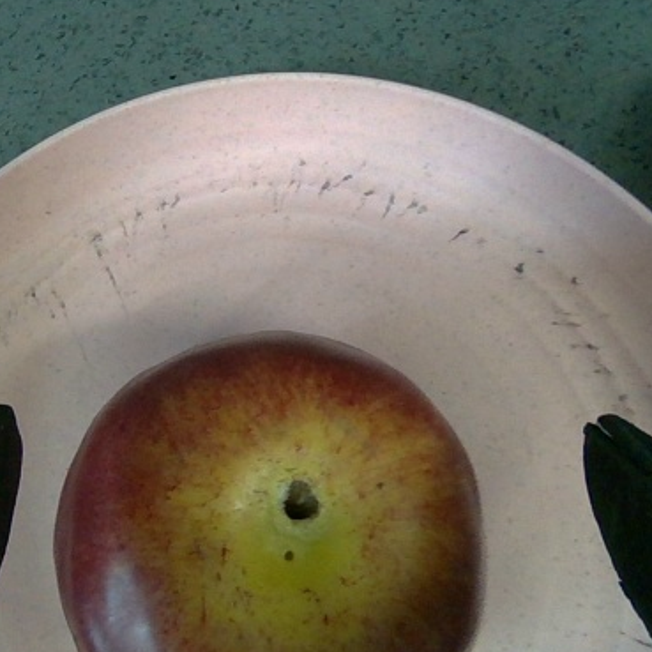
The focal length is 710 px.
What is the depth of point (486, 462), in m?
0.174
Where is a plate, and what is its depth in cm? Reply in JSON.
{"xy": [394, 219], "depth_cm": 20.2}
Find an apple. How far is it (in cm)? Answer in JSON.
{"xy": [267, 525], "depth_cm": 10.3}
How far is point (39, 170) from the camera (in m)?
0.195
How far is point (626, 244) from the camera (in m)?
0.173
